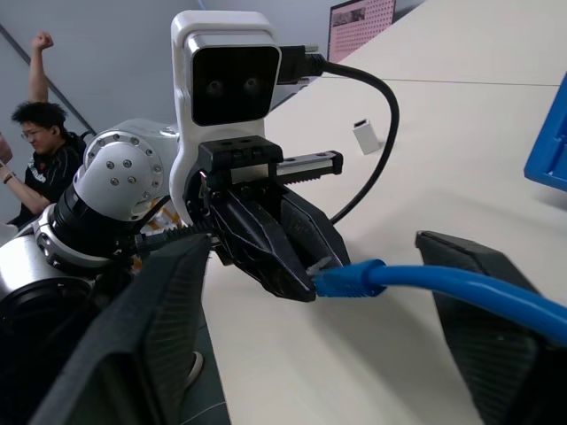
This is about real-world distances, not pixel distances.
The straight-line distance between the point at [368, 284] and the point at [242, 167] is 91mm.
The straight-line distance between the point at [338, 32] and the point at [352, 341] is 1039mm.
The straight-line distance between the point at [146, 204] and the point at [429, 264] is 210mm.
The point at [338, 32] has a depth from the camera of 1044mm.
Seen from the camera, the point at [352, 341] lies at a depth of 225mm.
